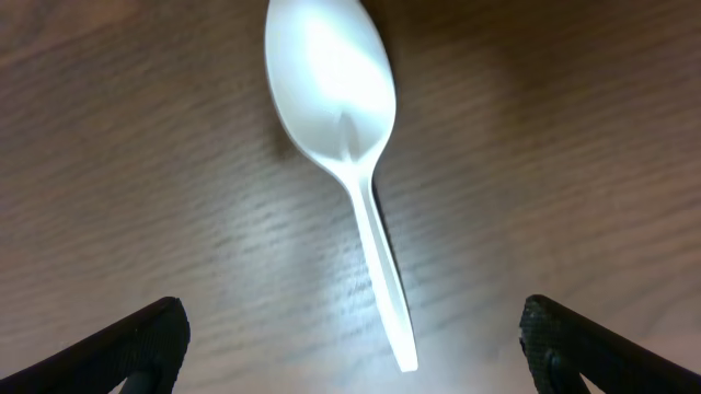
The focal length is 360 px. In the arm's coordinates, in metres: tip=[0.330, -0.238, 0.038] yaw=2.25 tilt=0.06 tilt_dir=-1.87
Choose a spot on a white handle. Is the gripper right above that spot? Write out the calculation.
White handle: pixel (388, 290)
Spot straight below the gripper: (352, 235)
Offset right in the image ≈ 0.016 m
Offset up in the image ≈ -0.026 m
Image right, in the arm's axes = (cos(yaw), sin(yaw)) = (cos(2.25), sin(2.25)) = (-0.628, 0.778)
Image up, in the arm's axes = (-sin(yaw), cos(yaw)) = (-0.778, -0.628)
Move = offset right × image right + offset up × image up = 0.016 × (-0.628, 0.778) + (-0.026) × (-0.778, -0.628) = (0.010, 0.029) m
Target = tip + move = (0.330, -0.238) + (0.010, 0.029) = (0.340, -0.209) m
Distance to move = √(0.010² + 0.029²) = 0.031 m
Lined up (within 0.02 m)? 0.031 ≥ 0.02, so no
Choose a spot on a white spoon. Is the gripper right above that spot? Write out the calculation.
White spoon: pixel (330, 72)
Spot straight below the gripper: (352, 235)
Offset right in the image ≈ -0.007 m
Offset up in the image ≈ 0.062 m
Image right, in the arm's axes = (cos(yaw), sin(yaw)) = (cos(2.25), sin(2.25)) = (-0.628, 0.778)
Image up, in the arm's axes = (-sin(yaw), cos(yaw)) = (-0.778, -0.628)
Move = offset right × image right + offset up × image up = -0.007 × (-0.628, 0.778) + 0.062 × (-0.778, -0.628) = (-0.044, -0.044) m
Target = tip + move = (0.330, -0.238) + (-0.044, -0.044) = (0.286, -0.282) m
Distance to move = √((-0.044)² + (-0.044)²) = 0.062 m
Lined up (within 0.02 m)? 0.062 ≥ 0.02, so no
